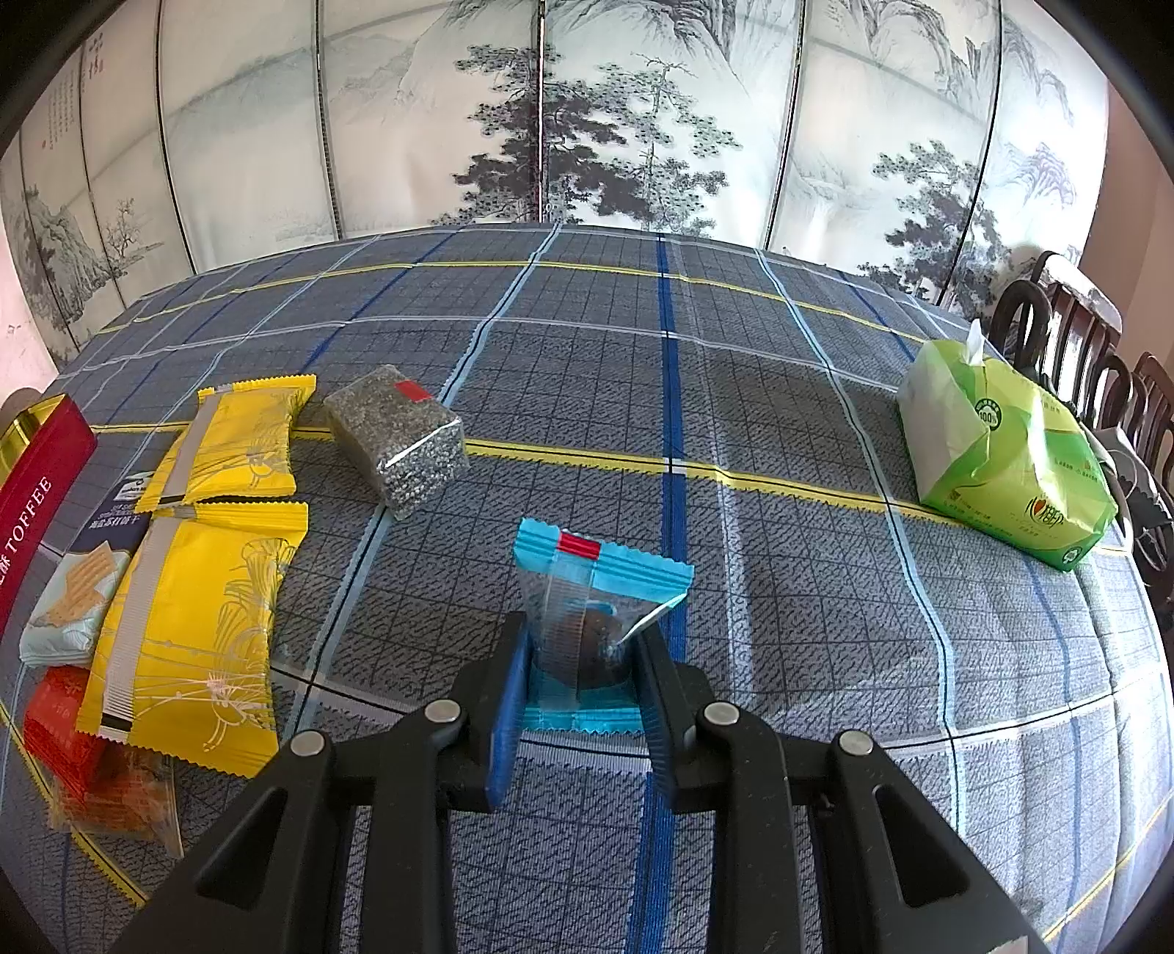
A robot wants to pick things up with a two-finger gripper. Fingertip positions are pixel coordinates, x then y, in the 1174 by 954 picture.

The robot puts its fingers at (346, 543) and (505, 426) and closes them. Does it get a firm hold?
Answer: Yes

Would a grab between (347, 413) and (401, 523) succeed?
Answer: Yes

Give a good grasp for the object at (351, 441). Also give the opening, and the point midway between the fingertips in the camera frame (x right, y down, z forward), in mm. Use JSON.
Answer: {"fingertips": [[315, 500], [462, 398]], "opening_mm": 77, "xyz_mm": [-75, -25, 168]}

